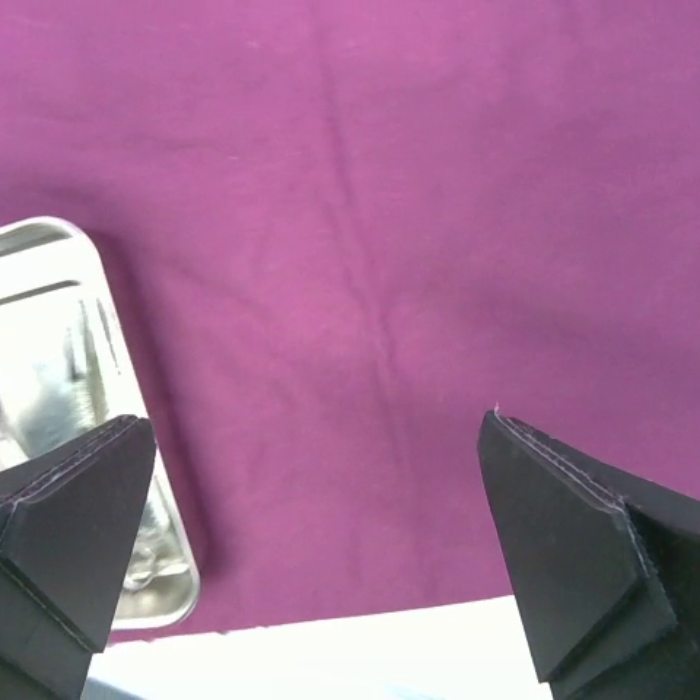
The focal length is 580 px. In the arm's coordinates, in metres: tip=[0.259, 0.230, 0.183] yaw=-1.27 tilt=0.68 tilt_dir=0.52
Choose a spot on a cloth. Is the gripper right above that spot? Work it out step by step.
Cloth: pixel (382, 219)
Going straight down, the gripper lands at: (365, 316)
Gap right in the picture ~ 0.009 m
Gap up in the picture ~ 0.053 m
Picture right, in the arm's axes = (cos(yaw), sin(yaw)) = (cos(-1.27), sin(-1.27)) = (0.296, -0.955)
Picture up, in the arm's axes = (-sin(yaw), cos(yaw)) = (0.955, 0.296)
Move = gap right * picture right + gap up * picture up = 0.009 * (0.296, -0.955) + 0.053 * (0.955, 0.296) = (0.053, 0.007) m
New position = tip + move = (0.259, 0.230) + (0.053, 0.007) = (0.312, 0.237) m
Distance to move = sqrt(0.053**2 + 0.007**2) = 0.053 m
Lined up (within 0.02 m)? 0.053 >= 0.02, so no
